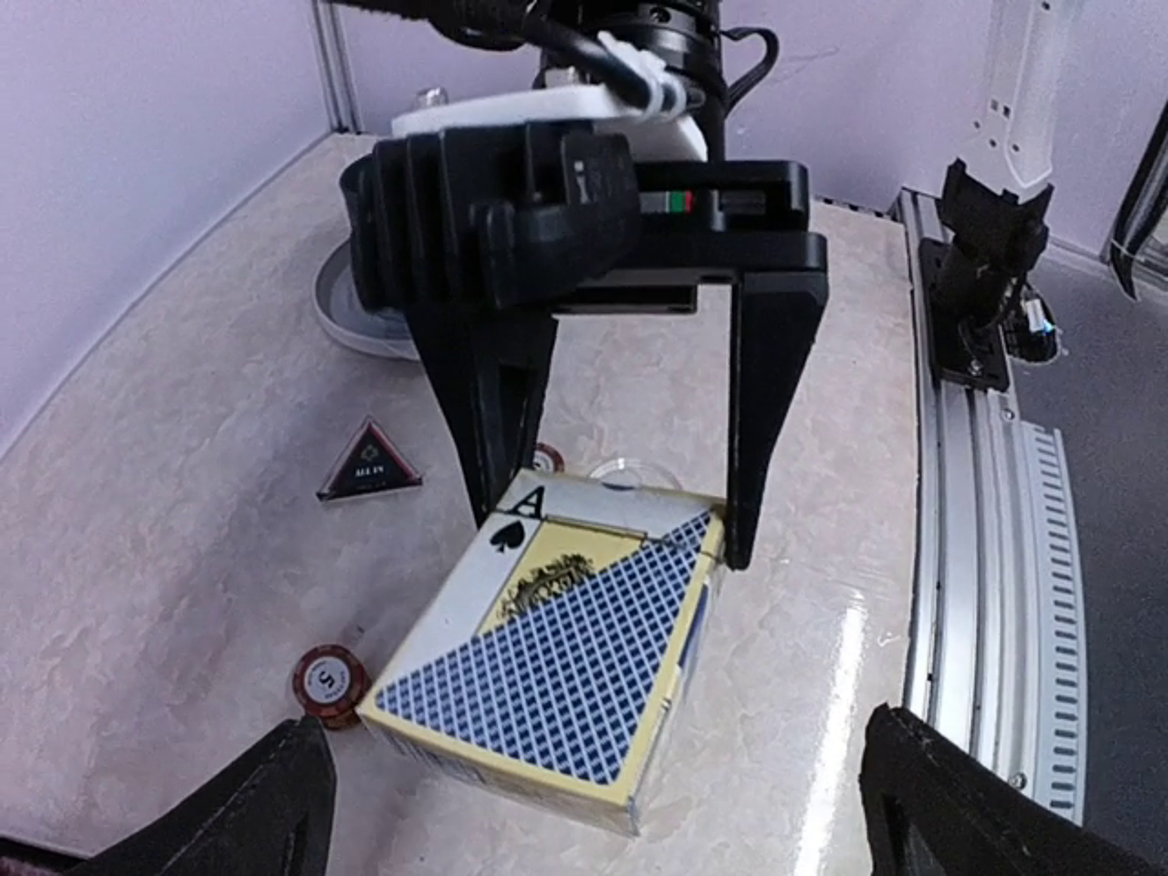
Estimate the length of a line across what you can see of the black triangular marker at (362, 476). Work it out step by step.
Physical span ≈ 5.0 cm
Edge pixels: (336, 499), (395, 450)
Apparent span = √((395 - 336)² + (499 - 450)²) = 77 px
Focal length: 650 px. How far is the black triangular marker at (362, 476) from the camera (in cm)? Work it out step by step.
Distance = focal length · physical span / apparent span = 650 · 5.0 / 77 = 42.2 cm
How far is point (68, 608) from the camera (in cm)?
32.9
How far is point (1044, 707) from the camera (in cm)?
28.9
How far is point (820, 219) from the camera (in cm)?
59.6
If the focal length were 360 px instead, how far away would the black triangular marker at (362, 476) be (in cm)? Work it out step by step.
Distance = focal length · physical span / apparent span = 360 · 5.0 / 77 = 23.4 cm
